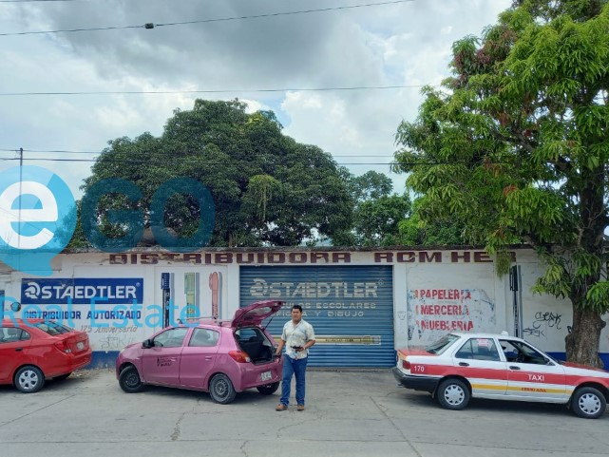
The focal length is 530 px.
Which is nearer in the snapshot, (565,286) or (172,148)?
(565,286)

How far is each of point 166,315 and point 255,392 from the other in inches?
181

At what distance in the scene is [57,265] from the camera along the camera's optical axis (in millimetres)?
14175

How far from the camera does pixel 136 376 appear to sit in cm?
1051

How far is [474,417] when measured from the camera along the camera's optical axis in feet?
30.0

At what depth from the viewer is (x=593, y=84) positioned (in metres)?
10.1

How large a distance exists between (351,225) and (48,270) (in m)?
15.1

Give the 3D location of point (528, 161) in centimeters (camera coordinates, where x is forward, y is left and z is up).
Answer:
(1086, -455, 135)

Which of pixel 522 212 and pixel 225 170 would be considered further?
pixel 225 170

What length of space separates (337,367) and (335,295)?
192cm

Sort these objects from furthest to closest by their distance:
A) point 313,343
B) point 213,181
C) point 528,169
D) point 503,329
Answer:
1. point 213,181
2. point 503,329
3. point 528,169
4. point 313,343

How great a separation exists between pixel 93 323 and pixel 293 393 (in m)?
6.52

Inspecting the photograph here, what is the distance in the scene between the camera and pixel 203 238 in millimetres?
23184

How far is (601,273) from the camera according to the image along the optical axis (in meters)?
11.8

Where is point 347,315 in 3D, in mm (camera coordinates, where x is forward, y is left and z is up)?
(14362, -1164, -2391)

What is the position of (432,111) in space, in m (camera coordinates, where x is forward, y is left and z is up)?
(11.59, -2.79, 2.54)

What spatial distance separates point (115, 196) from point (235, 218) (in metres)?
5.85

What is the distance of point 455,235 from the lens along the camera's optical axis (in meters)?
22.5

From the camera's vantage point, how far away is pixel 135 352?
1041 cm

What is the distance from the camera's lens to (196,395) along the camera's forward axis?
10225mm

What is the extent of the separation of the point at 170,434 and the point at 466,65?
9.80 m

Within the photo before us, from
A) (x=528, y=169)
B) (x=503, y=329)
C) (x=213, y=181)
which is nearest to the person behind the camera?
(x=528, y=169)

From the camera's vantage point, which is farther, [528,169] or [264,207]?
[264,207]
